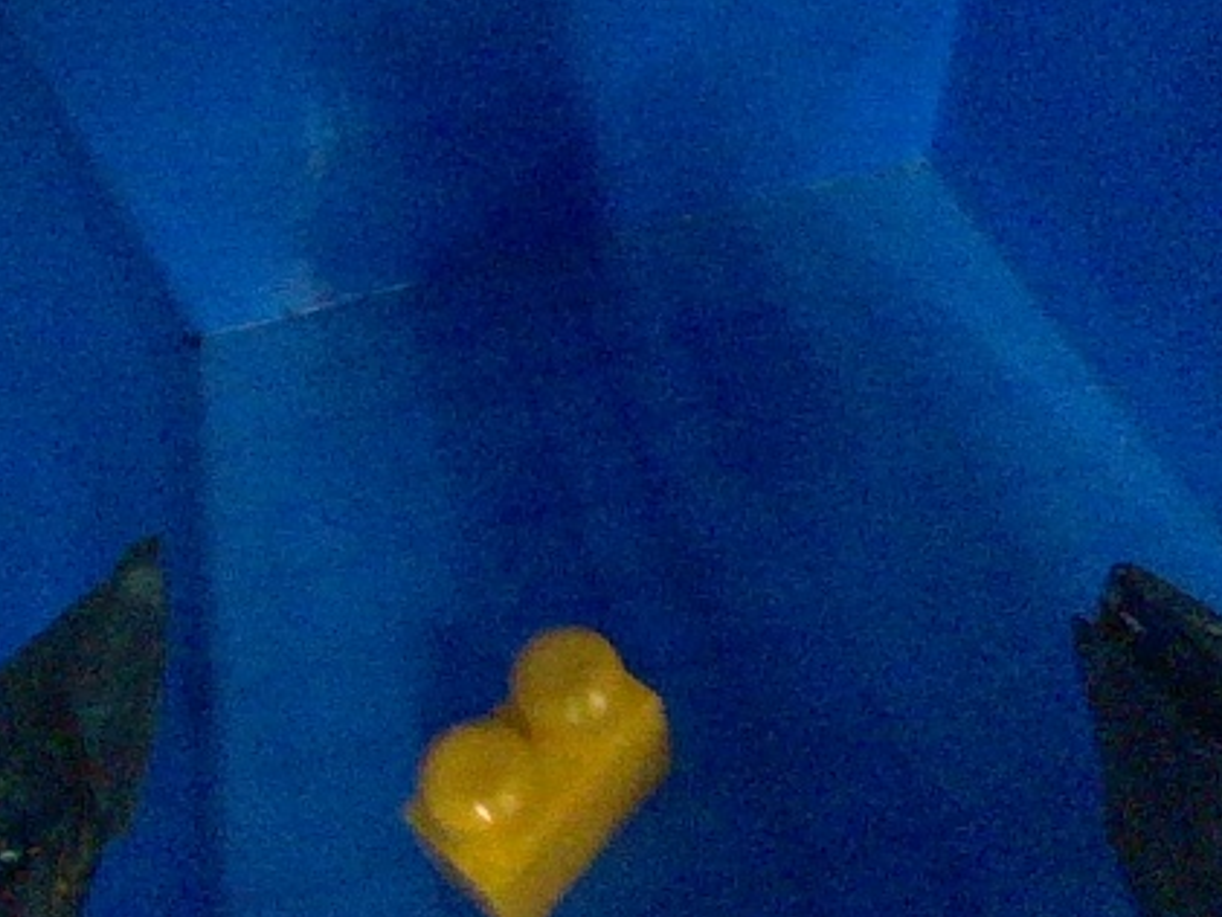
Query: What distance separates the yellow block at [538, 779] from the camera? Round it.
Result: Roughly 11in from the viewpoint.
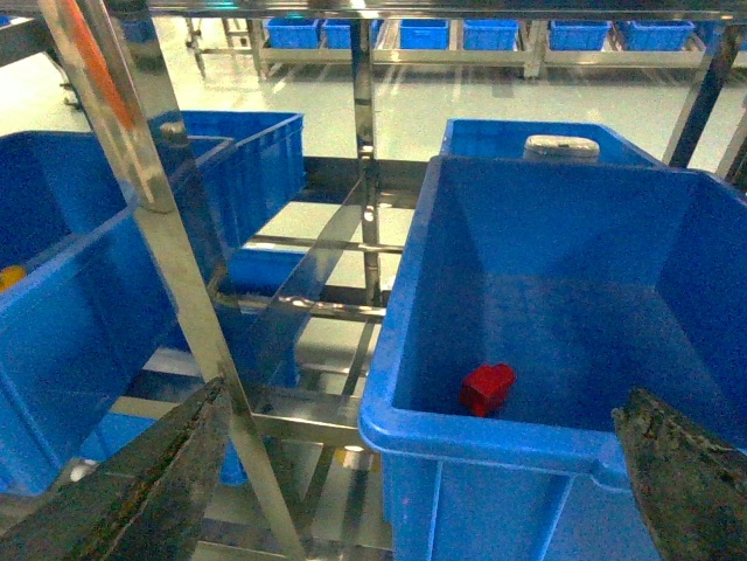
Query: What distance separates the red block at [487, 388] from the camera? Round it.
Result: Roughly 18in from the viewpoint.
